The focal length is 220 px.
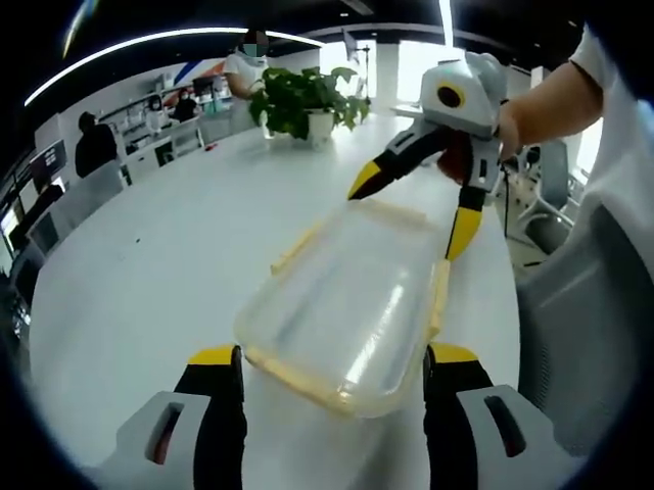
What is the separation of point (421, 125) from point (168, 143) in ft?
9.635

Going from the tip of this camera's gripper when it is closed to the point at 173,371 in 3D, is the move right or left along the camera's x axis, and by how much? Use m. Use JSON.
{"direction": "left", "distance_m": 0.149}

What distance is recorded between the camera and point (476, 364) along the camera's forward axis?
2.80 inches

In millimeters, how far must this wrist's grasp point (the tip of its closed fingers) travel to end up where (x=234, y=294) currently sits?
138

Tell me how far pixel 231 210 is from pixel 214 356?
12.44 inches

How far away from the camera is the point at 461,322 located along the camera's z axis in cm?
18.3

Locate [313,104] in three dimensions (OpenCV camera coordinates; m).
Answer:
(-0.056, -0.409, 0.532)

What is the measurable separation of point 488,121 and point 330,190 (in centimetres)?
30.3

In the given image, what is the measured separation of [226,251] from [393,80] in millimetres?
5776

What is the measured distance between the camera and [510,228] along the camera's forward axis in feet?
4.869

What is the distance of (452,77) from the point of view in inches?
4.83

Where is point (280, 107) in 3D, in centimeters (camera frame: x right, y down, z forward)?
(-15.3, -40.5, 53.1)

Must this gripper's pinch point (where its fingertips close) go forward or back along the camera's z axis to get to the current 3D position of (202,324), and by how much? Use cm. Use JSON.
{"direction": "forward", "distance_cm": 5.9}

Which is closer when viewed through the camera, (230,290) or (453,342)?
(453,342)

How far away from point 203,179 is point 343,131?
2.079ft

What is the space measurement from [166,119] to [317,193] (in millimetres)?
4470

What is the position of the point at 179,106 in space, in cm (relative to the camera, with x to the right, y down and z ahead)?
(-281.3, -255.7, 260.2)

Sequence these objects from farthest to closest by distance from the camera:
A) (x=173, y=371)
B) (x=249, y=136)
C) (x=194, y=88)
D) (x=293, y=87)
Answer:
(x=194, y=88) > (x=249, y=136) > (x=293, y=87) > (x=173, y=371)

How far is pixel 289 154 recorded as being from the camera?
591mm

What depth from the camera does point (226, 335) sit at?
0.580 ft

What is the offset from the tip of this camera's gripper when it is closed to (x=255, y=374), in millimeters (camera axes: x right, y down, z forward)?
(-61, 56, 26)

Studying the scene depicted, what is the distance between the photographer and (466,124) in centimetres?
15.0

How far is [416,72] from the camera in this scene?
3.647m

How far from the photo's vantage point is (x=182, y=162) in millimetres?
685

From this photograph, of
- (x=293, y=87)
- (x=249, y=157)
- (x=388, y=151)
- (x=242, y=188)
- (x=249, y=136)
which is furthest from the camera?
(x=249, y=136)

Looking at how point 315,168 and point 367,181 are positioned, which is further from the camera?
point 315,168
